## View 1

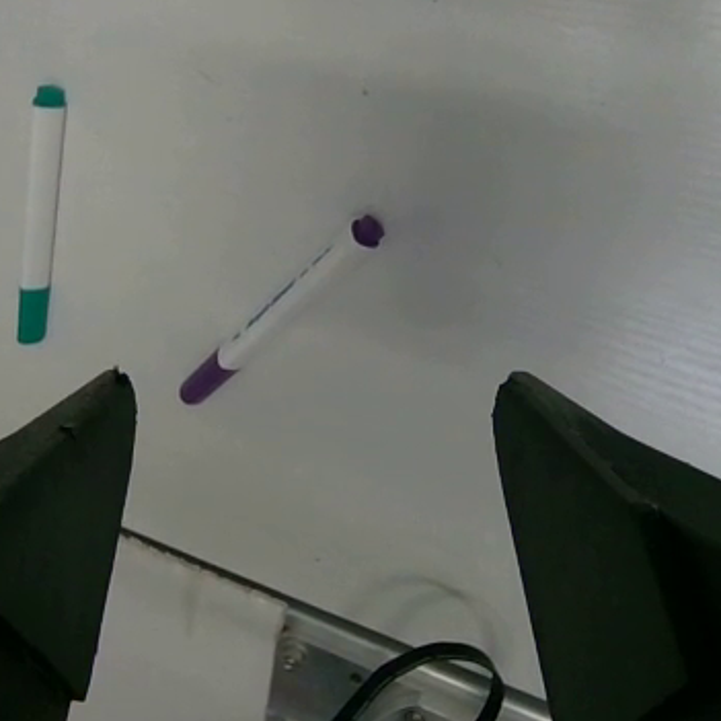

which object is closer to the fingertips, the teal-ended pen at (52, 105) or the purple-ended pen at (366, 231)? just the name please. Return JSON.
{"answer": "purple-ended pen"}
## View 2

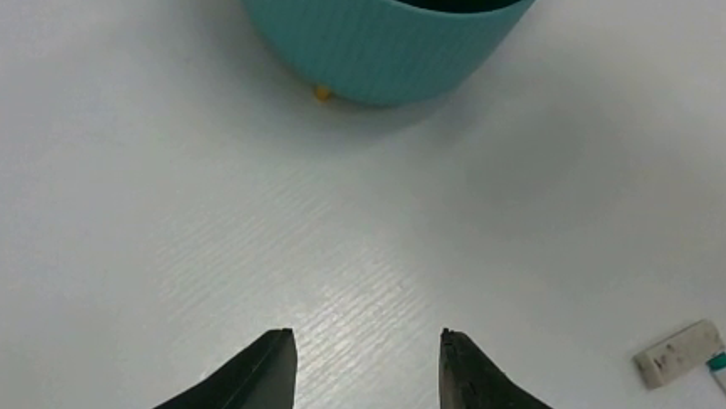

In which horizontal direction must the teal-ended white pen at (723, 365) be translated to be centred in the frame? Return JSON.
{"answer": "left"}
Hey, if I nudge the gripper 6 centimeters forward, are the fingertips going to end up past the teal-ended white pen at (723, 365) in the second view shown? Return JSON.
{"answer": false}
